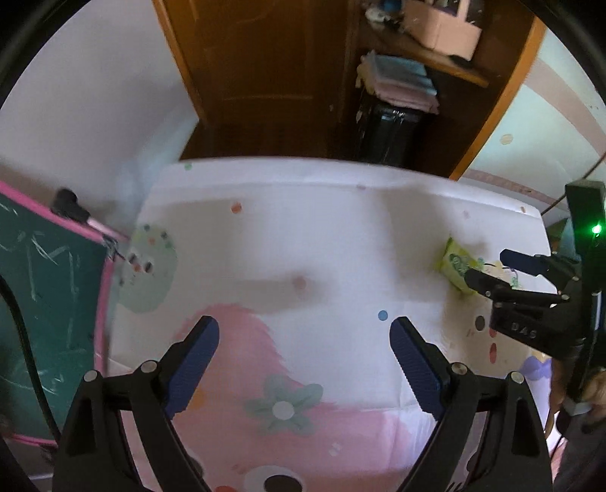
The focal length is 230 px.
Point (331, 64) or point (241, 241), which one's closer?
point (241, 241)
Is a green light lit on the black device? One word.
Yes
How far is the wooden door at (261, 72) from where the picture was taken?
893 mm
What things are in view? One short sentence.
A table with a cartoon-patterned cover, a small green packet, black gripper parts, a chalkboard with a pink frame, and a wooden cabinet with items on its shelves.
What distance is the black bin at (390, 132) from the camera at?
817 mm
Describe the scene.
A pale table cover printed with a pink cartoon creature, a flower and colored dots fills the middle of the view, with black gripper fingers reaching in from the bottom. Another black gripper on the right is close to a small green packet on the table. A chalkboard with a pink frame stands on the left, and wooden furniture with a shelf is behind the table.
